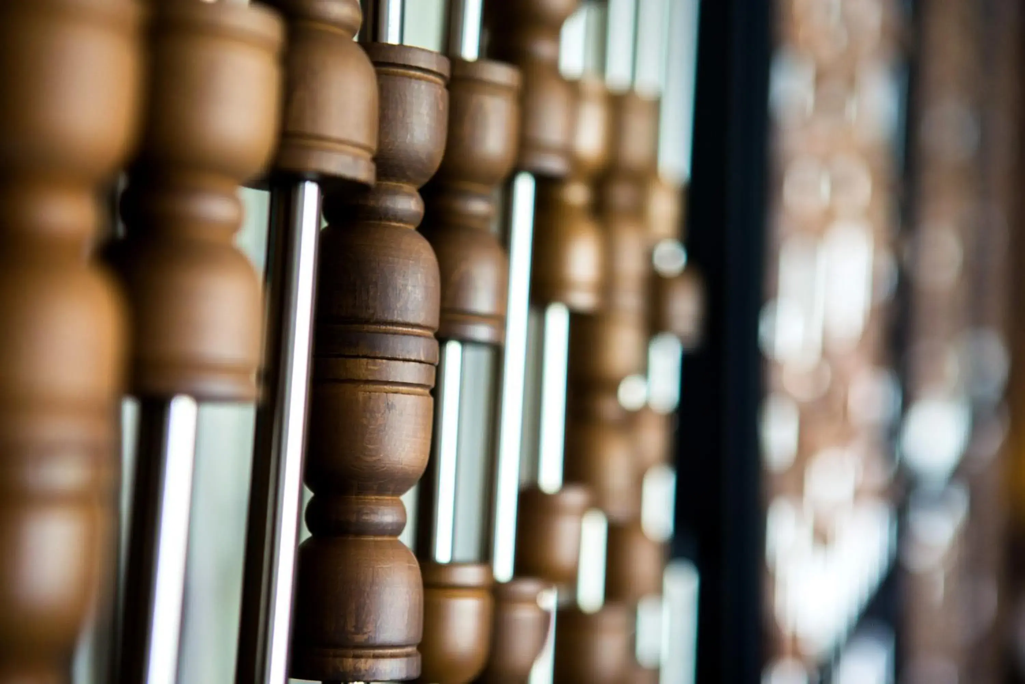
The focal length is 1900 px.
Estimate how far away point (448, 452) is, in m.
0.845
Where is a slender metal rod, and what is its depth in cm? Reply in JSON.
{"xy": [510, 383], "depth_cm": 89.9}
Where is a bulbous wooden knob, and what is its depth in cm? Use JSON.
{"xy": [473, 201], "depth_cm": 80.9}
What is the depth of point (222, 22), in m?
0.638
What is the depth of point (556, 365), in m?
0.991
